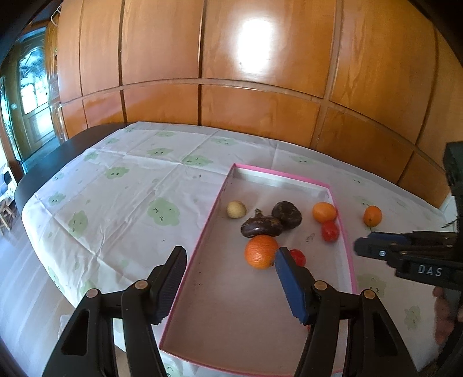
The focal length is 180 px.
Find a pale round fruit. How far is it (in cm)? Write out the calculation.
Location: (236, 209)
Edge pixels: (226, 209), (246, 209)
Apparent size = 246 - 226 = 20 px
Real size ≈ 2.8 cm
Depth = focal length * real size / apparent size = 180 * 2.8 / 20 = 25.2 cm
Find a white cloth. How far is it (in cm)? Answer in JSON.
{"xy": [130, 188], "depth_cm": 30.0}
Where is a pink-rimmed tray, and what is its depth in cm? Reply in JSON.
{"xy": [343, 237], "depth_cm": 21.4}
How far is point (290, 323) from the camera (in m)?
0.15
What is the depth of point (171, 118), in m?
0.59
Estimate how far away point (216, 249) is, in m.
0.22
